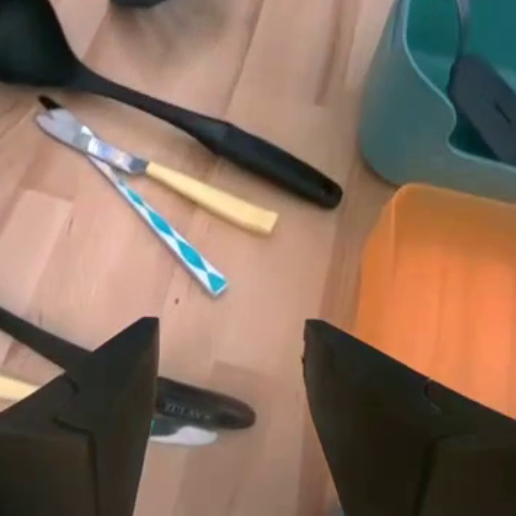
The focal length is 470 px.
### lateral offset of the black ladle seen at (12, 44) from the gripper fingers? Roughly is fine. Tell me briefly.
Should be 0.16 m to the left.

### How far must the jaws travel forward to reach the level of the black ladle seen at (12, 44)? Roughly is fine. Tell me briefly.
0.32 m forward.

### Where does the black ladle seen at (12, 44) lie vertically with respect to the gripper's line of approach, according to the wrist camera? Roughly is fine. Tell me briefly.
Roughly 0.08 m up.

